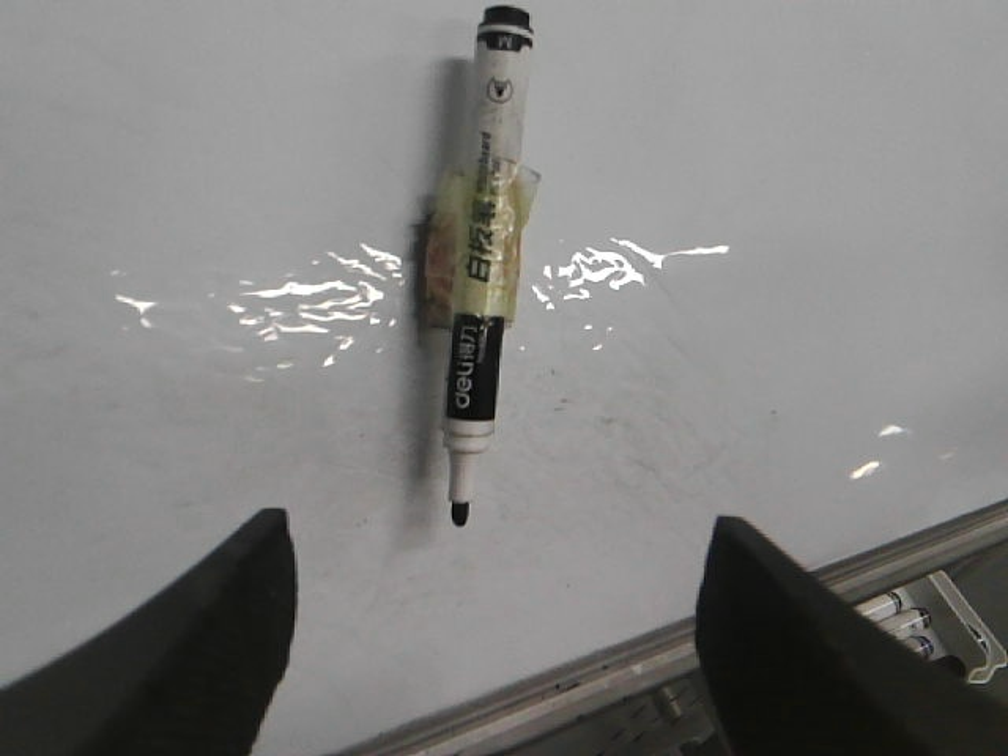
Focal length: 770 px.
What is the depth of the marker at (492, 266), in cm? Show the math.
Actual span: about 1.6 cm
Edges: (457, 264), (517, 268)
Apparent span = sqrt((517 - 457)^2 + (268 - 264)^2) = 60 px
Depth = focal length * actual span / apparent span = 770 * 1.6 / 60 = 20.5 cm
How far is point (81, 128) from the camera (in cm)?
17.8
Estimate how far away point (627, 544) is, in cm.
27.2
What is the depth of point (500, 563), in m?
0.247
